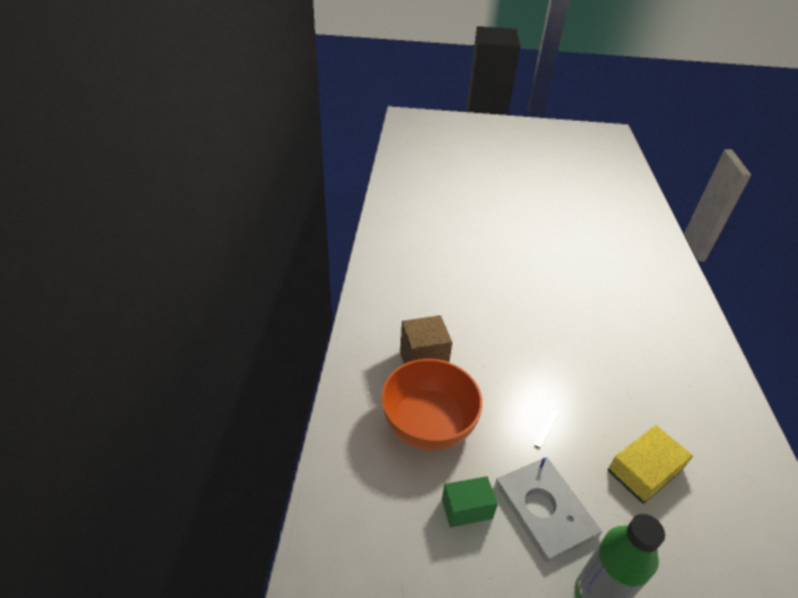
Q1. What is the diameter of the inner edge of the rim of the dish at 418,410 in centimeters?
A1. 12.8 centimeters

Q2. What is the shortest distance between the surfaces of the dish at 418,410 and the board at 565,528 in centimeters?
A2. 6.1 centimeters

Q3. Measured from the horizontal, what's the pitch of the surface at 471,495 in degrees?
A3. 0 deg

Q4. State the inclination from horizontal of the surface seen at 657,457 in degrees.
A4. 0 deg

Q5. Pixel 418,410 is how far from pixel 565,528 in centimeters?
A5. 23.8 centimeters

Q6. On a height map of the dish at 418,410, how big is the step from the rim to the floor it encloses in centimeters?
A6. 4.6 centimeters

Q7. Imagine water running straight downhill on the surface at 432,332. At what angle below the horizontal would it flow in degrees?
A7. 0 deg

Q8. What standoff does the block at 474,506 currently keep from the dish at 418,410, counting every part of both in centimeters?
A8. 4.9 centimeters

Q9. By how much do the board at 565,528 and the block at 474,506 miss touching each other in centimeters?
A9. 1.9 centimeters

